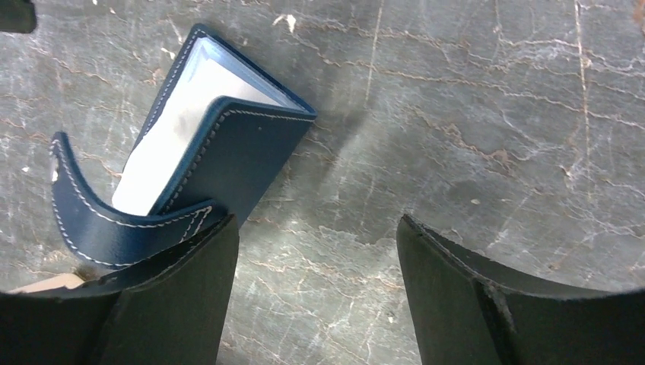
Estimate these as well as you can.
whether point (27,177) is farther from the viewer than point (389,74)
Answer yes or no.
yes

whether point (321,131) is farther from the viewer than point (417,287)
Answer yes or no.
yes

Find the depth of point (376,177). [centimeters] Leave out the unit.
16.2

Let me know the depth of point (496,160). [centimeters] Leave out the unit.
14.5

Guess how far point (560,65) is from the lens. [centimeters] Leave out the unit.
13.1

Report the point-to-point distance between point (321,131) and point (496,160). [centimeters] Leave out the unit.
8.2

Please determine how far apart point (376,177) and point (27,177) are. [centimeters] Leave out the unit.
24.9

